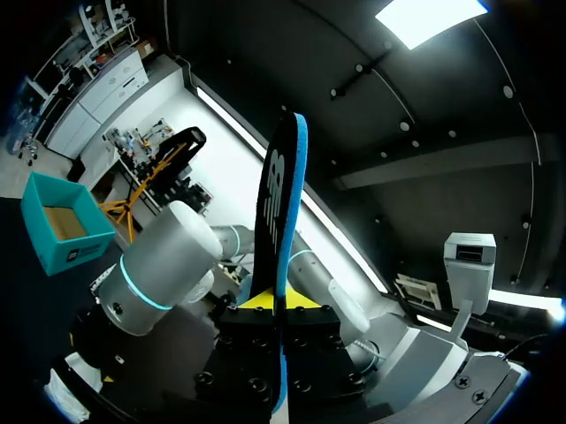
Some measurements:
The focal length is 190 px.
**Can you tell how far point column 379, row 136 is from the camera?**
roughly 2.01m

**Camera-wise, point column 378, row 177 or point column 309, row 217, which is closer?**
point column 378, row 177

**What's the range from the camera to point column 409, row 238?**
roughly 2.93m

